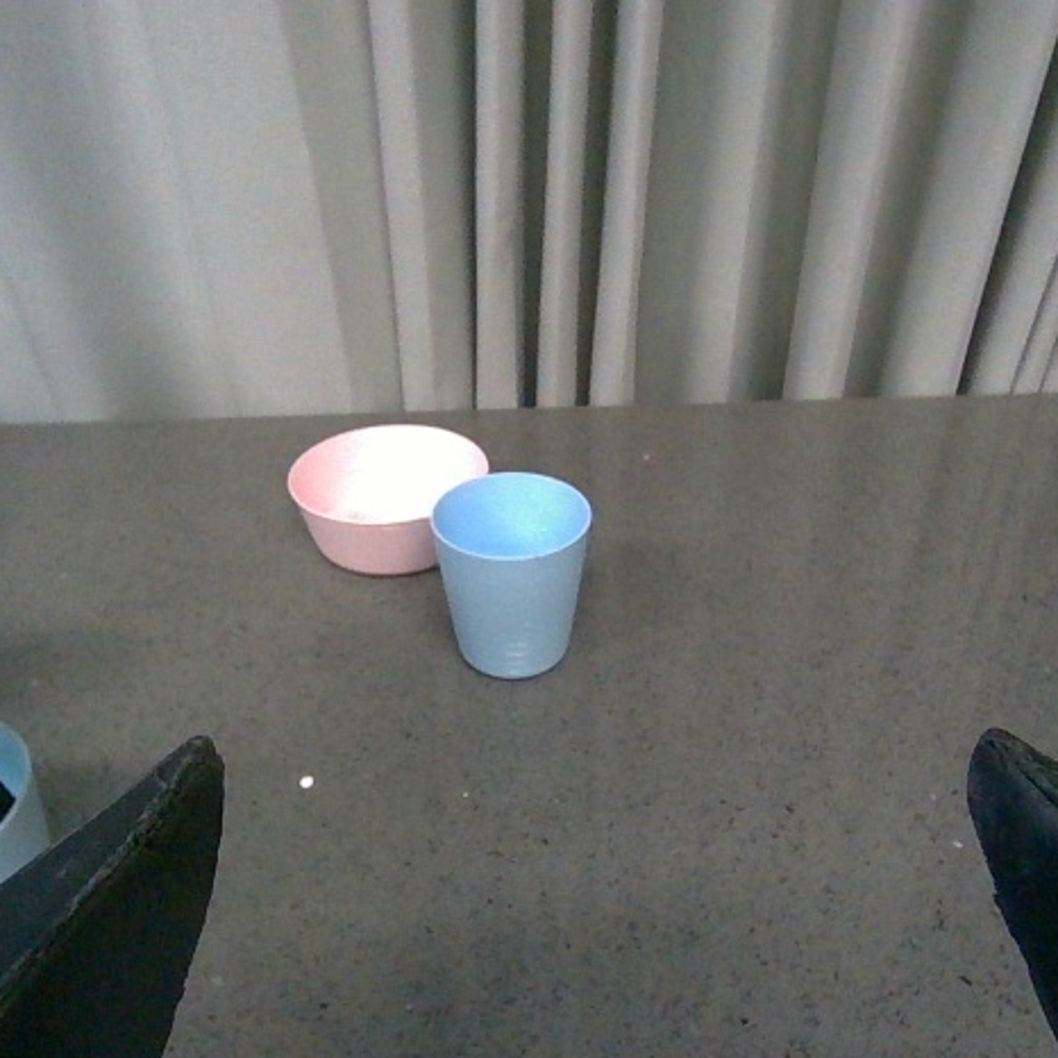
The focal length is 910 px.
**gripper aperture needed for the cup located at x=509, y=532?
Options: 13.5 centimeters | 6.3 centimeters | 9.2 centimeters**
6.3 centimeters

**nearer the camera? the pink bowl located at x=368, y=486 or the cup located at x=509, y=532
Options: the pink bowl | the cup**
the cup

